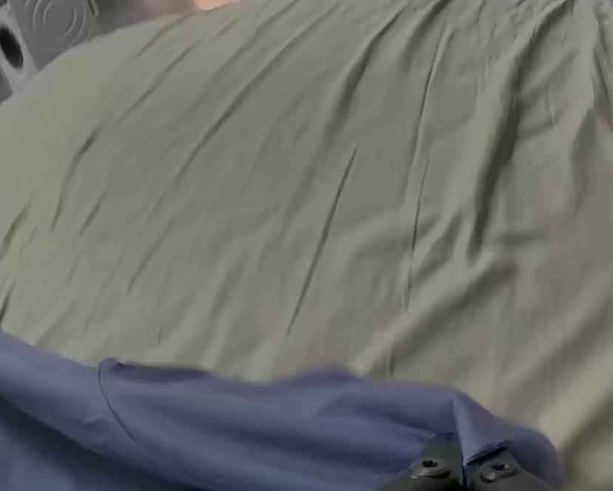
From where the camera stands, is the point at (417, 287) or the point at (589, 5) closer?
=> the point at (417, 287)
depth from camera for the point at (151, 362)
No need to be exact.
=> 0.32m
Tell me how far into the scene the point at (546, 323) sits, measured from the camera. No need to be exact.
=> 0.24m
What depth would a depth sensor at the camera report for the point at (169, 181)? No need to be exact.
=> 0.47m
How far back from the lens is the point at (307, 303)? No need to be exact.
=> 0.31m
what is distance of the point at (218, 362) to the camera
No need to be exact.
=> 0.30m
